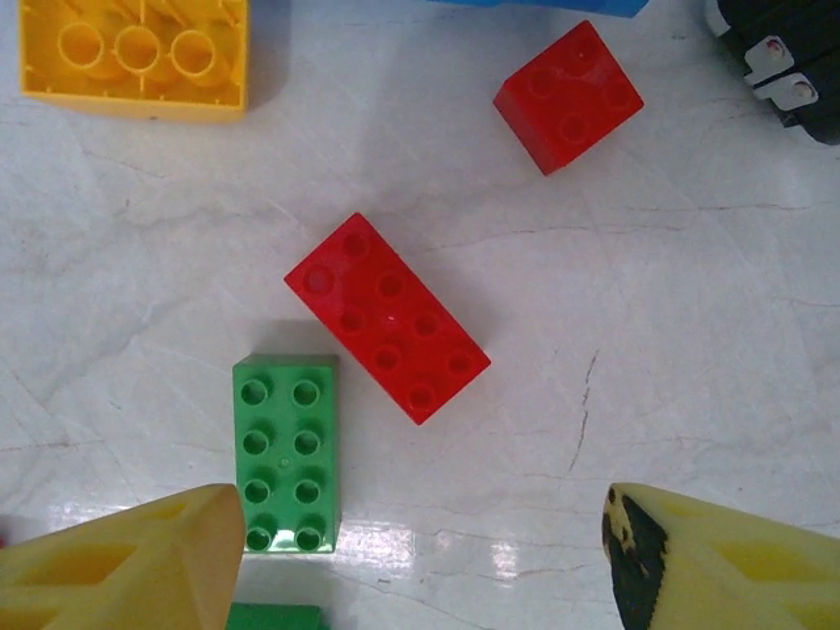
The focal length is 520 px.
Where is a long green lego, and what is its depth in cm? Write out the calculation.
Location: (285, 453)
Edges: (285, 356), (287, 552)
Size in pixels = sqrt((287 - 285)^2 + (552 - 356)^2) = 196 px
True size ≈ 6.4 cm
Distance from the camera = focal length * true size / size in pixels = 520 * 6.4 / 196 = 17.0 cm
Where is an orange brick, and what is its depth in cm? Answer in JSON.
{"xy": [131, 51], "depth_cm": 14.9}
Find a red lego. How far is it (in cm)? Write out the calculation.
Location: (386, 320)
Edges: (320, 245), (456, 394)
Size in pixels = sqrt((456 - 320)^2 + (394 - 245)^2) = 202 px
True size ≈ 6.3 cm
Distance from the camera = focal length * true size / size in pixels = 520 * 6.3 / 202 = 16.2 cm
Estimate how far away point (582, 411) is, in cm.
18.6
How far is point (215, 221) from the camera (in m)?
0.174
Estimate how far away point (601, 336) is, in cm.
18.3
